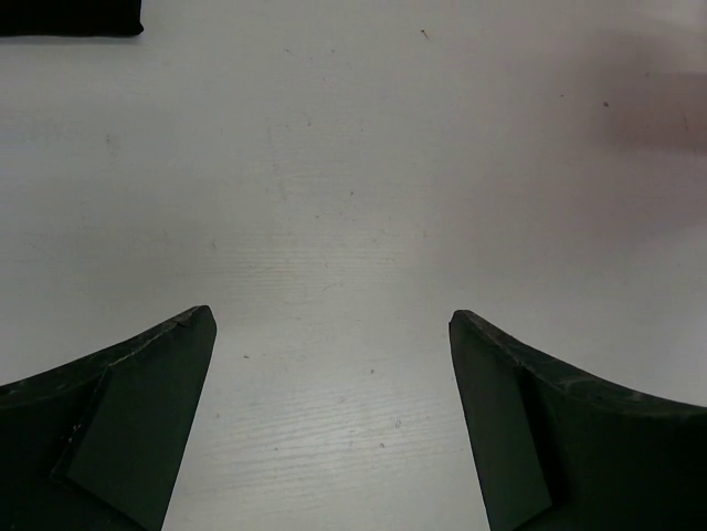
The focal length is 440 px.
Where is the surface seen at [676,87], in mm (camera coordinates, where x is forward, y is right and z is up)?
(467, 361, 198)

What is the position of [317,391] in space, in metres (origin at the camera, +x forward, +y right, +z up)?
(0.315, -0.020, -0.088)

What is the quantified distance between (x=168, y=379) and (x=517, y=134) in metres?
0.38

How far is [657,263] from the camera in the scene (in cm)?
43.0

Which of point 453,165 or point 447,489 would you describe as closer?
point 447,489

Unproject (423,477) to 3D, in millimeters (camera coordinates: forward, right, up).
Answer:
(332, 60, -160)

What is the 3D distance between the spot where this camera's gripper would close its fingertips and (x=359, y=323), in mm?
183

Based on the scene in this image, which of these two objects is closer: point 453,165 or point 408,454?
point 408,454

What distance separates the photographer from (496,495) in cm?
10.5

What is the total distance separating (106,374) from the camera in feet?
0.29

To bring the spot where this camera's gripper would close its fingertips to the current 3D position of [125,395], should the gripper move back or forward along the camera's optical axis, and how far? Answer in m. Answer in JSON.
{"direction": "back", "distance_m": 0.055}

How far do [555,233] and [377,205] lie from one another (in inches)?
6.89

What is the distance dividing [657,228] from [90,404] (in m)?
0.51

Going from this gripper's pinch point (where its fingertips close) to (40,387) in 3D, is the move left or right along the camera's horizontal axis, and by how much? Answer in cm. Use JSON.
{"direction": "left", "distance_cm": 5.2}

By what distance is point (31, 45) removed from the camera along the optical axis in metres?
0.28

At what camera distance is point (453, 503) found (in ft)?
1.10

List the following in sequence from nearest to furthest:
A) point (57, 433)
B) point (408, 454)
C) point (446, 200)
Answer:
point (57, 433), point (408, 454), point (446, 200)

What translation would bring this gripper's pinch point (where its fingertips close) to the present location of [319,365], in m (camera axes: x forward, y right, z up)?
(0.168, -0.013, -0.053)

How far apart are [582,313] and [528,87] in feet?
0.71

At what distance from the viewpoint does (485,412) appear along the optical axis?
113 millimetres

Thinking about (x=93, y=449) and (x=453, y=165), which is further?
(x=453, y=165)

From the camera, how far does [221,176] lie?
31.1 cm

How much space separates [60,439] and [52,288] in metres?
0.24

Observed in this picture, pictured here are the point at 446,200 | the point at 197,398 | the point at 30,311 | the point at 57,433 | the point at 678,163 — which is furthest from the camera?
the point at 678,163

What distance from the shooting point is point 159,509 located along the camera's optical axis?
0.366 feet

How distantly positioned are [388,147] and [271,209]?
0.11m

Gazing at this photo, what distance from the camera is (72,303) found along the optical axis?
0.27m
